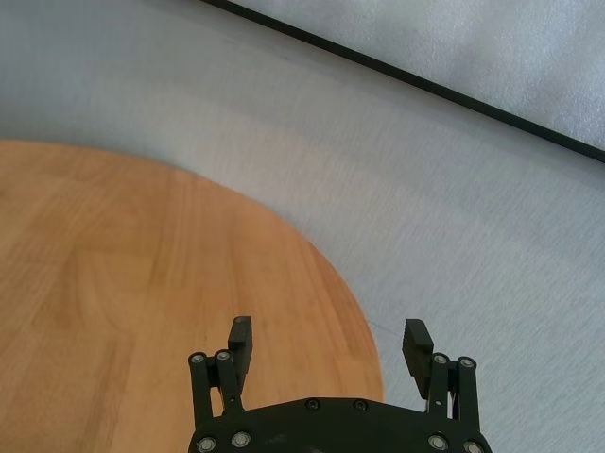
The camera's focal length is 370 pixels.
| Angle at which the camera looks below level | 27 deg |
